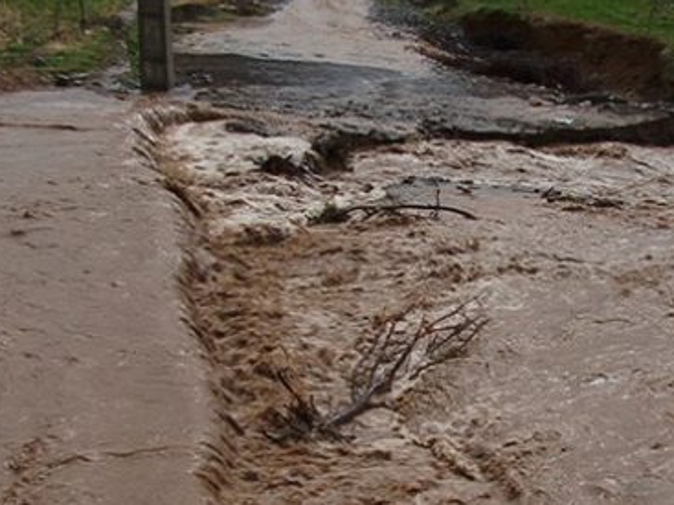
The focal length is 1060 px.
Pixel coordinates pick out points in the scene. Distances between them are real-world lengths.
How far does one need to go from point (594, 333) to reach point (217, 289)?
2.69 meters

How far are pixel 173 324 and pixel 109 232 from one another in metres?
1.81

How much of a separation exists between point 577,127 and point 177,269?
8.26 metres

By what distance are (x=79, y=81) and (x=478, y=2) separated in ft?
66.2

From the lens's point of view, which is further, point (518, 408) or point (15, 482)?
point (518, 408)

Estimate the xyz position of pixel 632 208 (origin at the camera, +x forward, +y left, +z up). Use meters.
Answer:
(10.43, -2.97, 0.44)

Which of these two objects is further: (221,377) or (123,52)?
(123,52)

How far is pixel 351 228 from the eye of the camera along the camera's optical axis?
31.2 ft

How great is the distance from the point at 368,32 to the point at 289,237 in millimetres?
20434

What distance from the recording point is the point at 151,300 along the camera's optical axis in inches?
263

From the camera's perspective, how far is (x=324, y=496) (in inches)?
193

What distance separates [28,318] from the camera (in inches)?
245

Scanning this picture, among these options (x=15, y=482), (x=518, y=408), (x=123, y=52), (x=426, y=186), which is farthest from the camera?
(x=123, y=52)

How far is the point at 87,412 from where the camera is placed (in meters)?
5.12

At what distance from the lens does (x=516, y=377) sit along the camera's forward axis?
636 centimetres

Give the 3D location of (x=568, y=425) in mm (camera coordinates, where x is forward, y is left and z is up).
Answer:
(5677, -1260, -942)

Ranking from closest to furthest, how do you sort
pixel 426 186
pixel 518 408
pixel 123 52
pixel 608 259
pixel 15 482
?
pixel 15 482, pixel 518 408, pixel 608 259, pixel 426 186, pixel 123 52

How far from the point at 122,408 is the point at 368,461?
4.02 feet

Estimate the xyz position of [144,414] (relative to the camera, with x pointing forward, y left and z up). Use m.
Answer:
(5.15, 0.92, -0.77)

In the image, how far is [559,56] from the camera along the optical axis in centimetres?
2299

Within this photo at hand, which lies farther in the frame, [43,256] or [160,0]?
[160,0]

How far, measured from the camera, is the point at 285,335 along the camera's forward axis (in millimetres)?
6965

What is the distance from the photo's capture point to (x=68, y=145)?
10.9m
